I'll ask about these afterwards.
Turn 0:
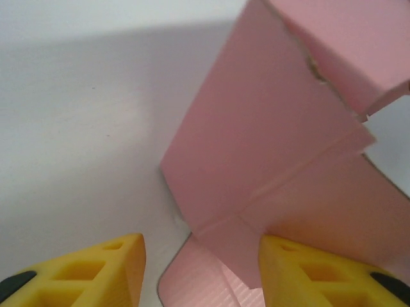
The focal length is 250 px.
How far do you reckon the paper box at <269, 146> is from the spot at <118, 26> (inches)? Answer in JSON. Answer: {"answer_in": 5.7}
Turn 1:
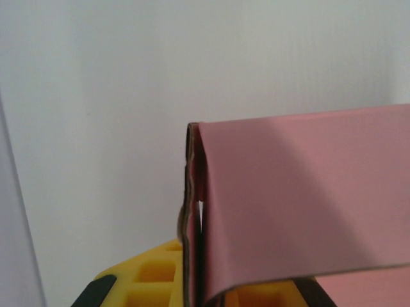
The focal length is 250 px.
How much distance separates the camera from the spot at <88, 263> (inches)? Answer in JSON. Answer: {"answer_in": 13.1}
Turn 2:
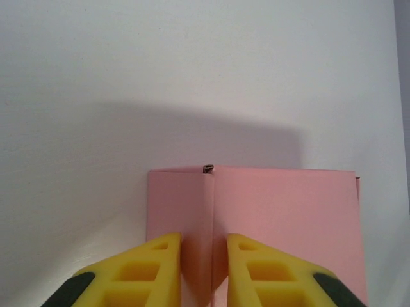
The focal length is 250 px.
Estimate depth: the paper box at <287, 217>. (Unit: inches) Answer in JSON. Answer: {"answer_in": 4.3}
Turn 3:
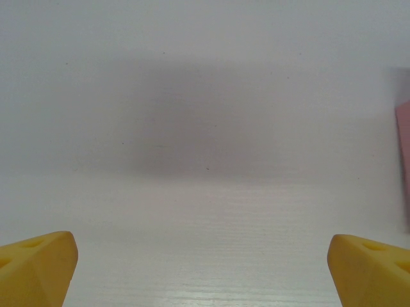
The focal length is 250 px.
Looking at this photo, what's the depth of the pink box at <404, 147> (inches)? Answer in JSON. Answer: {"answer_in": 7.6}
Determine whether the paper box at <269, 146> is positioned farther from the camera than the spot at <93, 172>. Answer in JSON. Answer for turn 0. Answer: {"answer": false}
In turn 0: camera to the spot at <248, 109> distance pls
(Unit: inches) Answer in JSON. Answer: {"answer_in": 2.9}
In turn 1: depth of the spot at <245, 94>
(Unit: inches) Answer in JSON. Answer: {"answer_in": 8.7}
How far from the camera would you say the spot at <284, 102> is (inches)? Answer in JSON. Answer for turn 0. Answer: {"answer_in": 2.5}
